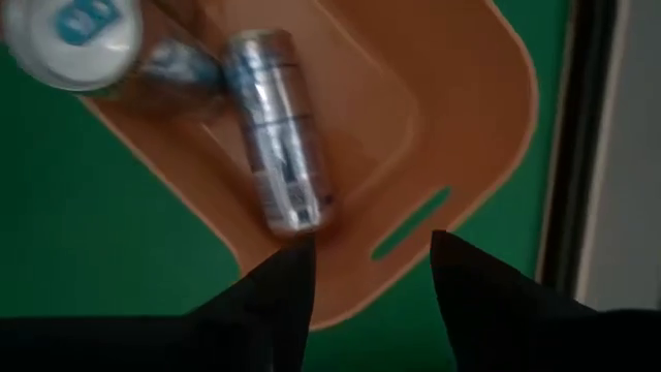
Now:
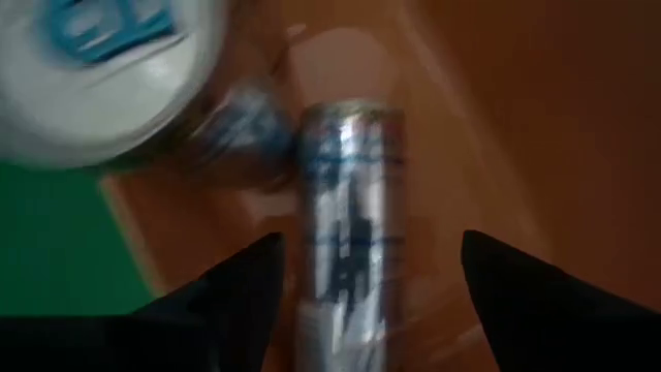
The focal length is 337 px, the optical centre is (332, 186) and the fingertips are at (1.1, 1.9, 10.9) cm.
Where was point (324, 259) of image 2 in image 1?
[259, 139]
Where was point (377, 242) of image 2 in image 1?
[290, 120]
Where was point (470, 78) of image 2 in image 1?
out of view
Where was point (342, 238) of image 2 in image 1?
[266, 122]
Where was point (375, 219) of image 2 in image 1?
[285, 105]
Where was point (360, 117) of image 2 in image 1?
[256, 41]
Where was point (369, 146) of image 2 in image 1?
[267, 58]
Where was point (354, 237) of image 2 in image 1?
[274, 119]
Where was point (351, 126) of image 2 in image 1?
[250, 48]
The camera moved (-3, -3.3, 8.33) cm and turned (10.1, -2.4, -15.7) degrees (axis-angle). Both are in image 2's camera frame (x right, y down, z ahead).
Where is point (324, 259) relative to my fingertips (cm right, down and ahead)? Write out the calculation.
Match in image 1: (259, 139)
Lens distortion: small
Corrected for the turn = (259, 139) rotated by (-10.1, 2.4, 15.7) degrees = (281, 182)
Disparity in y = 182 − 259 = -77 px
Pixels from centre = 182 − 186 = -4 px
Depth = (focal length × move down − pixels from centre × move ahead) / disparity = (337 × (-3.3) − (-4) × 8.33) / (-77) = (-1112.1 − (-33.32)) / (-77) = -1078.78 / (-77) = 14.0 cm
Right of the camera = (x − centre x) × depth / focal length = (324 − 332) × 14.0 / 337 = -0.3 cm
Down from the camera = (y − centre y) × depth / focal length = (259 − 186) × 14.0 / 337 = 3.0 cm
From the fingertips = (right, down, depth) − fingertips = (-0.3, 3.0, 14.0) − (1.1, 1.9, 10.9) = (-1.4, 1.1, 3.1) cm
Is that point where the fingertips would close? no
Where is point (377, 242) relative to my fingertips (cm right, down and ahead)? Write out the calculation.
Match in image 1: (290, 120)
Lens distortion: small
Corrected for the turn = (290, 120) rotated by (-10.1, 2.4, 15.7) degrees = (316, 173)
Disparity in y = 173 − 242 = -69 px
Pixels from centre = 173 − 186 = -13 px
Depth = (focal length × move down − pixels from centre × move ahead) / disparity = (337 × (-3.3) − (-13) × 8.33) / (-69) = (-1112.1 − (-108.29)) / (-69) = -1003.81 / (-69) = 14.5 cm
Right of the camera = (x − centre x) × depth / focal length = (377 − 332) × 14.5 / 337 = 1.9 cm
Down from the camera = (y − centre y) × depth / focal length = (242 − 186) × 14.5 / 337 = 2.4 cm
From the fingertips = (right, down, depth) − fingertips = (1.9, 2.4, 14.5) − (1.1, 1.9, 10.9) = (0.8, 0.5, 3.6) cm
Is that point where the fingertips would close? no
